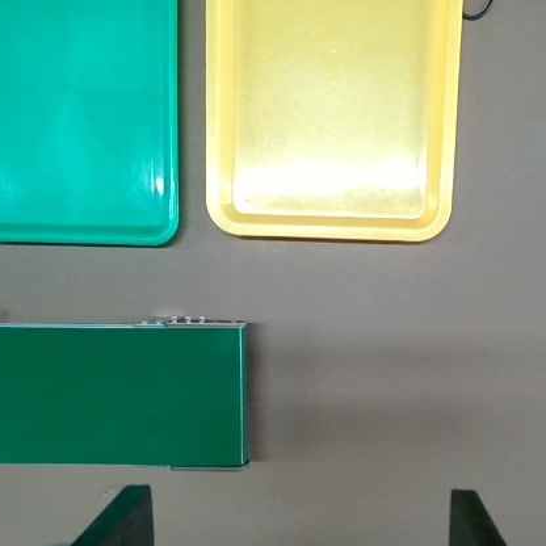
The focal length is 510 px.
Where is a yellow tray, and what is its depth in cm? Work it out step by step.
Pixel: (334, 92)
Edges: (208, 120), (454, 120)
Apparent size = 454 - 208 = 246 px
Actual size ~ 26.2 cm
Distance = focal length * actual size / apparent size = 510 * 26.2 / 246 = 54.3 cm
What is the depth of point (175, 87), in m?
0.55
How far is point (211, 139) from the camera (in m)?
0.54
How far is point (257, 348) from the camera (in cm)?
59.4
